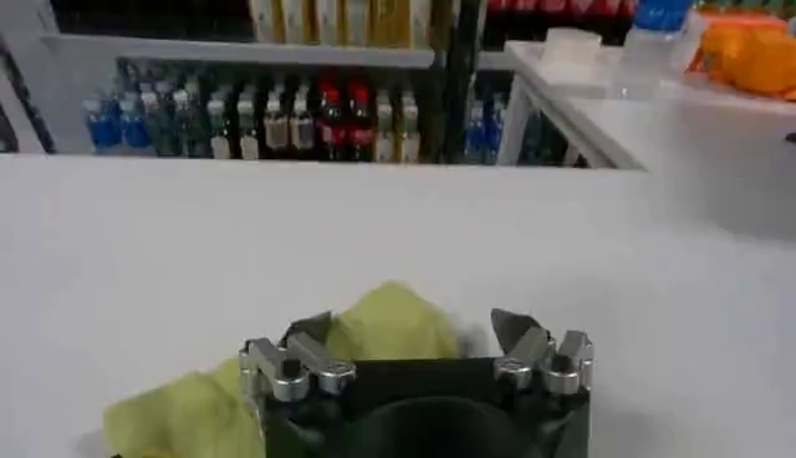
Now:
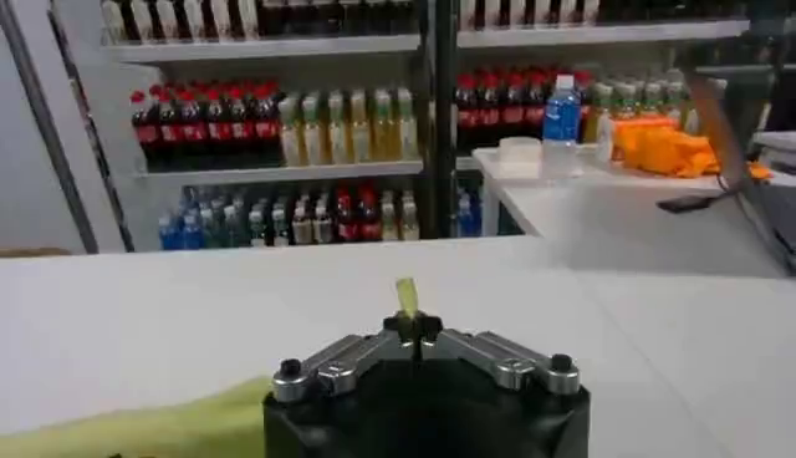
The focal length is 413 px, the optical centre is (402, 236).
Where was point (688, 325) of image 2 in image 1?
out of view
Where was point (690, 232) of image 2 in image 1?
out of view
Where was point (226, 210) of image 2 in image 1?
[177, 97]
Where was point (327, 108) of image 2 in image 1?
out of view
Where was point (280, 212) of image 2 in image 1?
[248, 104]
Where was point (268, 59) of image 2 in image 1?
out of view
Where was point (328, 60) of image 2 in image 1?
out of view
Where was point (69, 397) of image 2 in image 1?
out of view
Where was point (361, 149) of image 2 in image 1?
[356, 28]
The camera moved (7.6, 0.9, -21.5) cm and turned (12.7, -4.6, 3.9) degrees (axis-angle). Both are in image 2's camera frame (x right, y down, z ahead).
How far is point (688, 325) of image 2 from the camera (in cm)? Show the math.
In image 1: out of view, so can't triangulate
Depth ≈ 40.4 cm
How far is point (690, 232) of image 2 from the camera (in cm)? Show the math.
In image 1: out of view, so can't triangulate
Depth ≈ 60.5 cm
